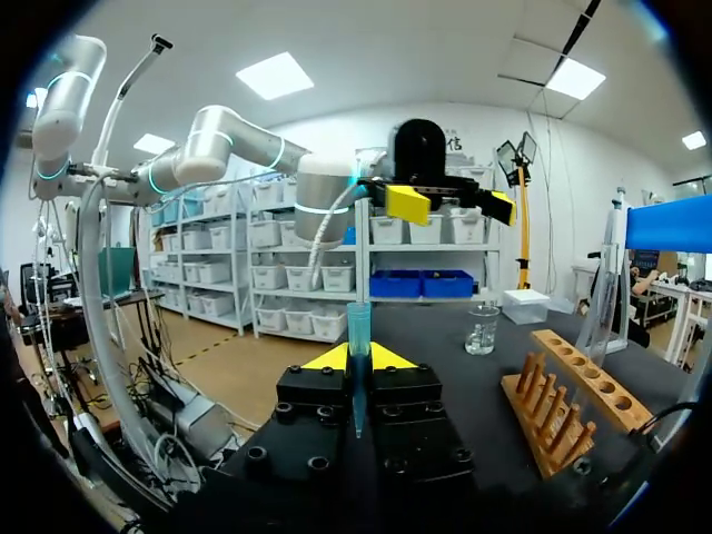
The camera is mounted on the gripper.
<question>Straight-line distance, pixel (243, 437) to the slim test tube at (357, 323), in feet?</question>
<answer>Somewhere around 4.2ft.</answer>
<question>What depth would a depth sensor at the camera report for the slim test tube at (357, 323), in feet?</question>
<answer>0.4ft.</answer>
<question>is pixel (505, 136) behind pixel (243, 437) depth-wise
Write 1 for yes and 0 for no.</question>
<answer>1</answer>
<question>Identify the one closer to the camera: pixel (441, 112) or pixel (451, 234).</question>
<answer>Pixel (451, 234).</answer>
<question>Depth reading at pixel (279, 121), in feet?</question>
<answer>The camera is 8.6ft from pixel (279, 121).</answer>
